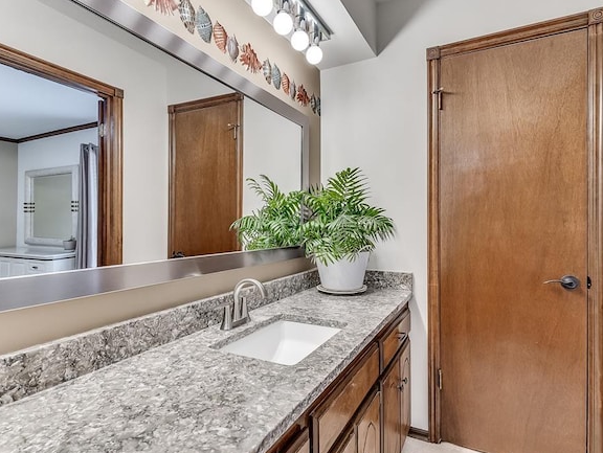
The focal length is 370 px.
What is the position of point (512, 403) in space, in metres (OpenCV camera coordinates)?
(1.05, 0.88, 1.88)

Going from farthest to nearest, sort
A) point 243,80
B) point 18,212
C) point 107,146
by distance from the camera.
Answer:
point 243,80 → point 107,146 → point 18,212

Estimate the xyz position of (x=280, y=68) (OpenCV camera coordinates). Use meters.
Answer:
(-0.12, -0.87, 2.00)

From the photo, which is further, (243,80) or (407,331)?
(407,331)

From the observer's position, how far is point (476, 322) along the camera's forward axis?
76.3 inches

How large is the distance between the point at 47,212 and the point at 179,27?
81 centimetres

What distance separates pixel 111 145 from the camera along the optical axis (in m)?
1.08

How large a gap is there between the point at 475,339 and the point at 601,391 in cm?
53

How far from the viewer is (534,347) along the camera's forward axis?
1.82 m

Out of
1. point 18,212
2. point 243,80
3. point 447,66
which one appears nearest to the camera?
point 18,212

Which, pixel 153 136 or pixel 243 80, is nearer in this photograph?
pixel 153 136

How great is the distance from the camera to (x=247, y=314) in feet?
4.70

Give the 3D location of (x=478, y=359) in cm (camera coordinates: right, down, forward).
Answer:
(92, 69, 194)

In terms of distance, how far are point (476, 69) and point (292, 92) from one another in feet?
3.25

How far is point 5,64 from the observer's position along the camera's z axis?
82cm

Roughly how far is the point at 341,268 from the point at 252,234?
498 millimetres

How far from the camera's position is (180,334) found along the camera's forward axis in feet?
4.06

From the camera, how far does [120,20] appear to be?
108 centimetres

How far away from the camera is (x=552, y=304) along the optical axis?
178cm

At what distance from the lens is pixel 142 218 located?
1185 mm

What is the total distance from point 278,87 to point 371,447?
1.72m

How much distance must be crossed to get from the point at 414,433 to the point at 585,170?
5.25ft

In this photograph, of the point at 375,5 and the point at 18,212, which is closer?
the point at 18,212
